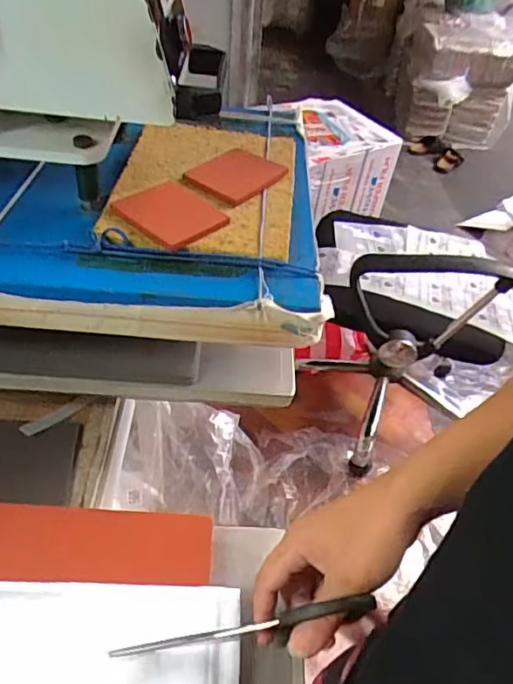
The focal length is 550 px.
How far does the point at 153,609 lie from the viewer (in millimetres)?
400

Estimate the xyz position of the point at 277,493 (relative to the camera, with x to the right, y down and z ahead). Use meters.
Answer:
(0.057, 0.404, 1.467)

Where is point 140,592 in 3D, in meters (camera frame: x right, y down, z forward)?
(-0.086, 0.186, 0.408)

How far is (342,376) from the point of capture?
6.006ft

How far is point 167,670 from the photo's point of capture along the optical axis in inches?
14.81

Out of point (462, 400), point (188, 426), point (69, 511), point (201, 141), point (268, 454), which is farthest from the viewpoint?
point (462, 400)

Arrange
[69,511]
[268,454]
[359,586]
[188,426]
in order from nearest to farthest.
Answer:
[359,586], [69,511], [188,426], [268,454]

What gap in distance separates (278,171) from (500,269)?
0.62 m

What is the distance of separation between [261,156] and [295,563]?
454 mm

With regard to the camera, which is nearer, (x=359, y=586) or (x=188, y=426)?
(x=359, y=586)

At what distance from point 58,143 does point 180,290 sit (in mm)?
172

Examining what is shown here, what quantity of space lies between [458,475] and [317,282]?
0.704 ft

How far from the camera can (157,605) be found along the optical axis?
0.40 m

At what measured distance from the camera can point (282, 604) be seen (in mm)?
409

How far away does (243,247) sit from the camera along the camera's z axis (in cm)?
51.3

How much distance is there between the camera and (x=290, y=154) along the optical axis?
644mm

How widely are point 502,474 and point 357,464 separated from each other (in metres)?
1.30

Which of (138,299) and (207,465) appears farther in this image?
(207,465)

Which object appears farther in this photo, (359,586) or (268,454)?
(268,454)

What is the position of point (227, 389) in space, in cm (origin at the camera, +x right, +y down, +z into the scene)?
(-3.1, 5.0, 58.2)

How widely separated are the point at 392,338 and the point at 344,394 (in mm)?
681

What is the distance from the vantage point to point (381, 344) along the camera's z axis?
4.084 ft

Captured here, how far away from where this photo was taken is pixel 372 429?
160.3cm
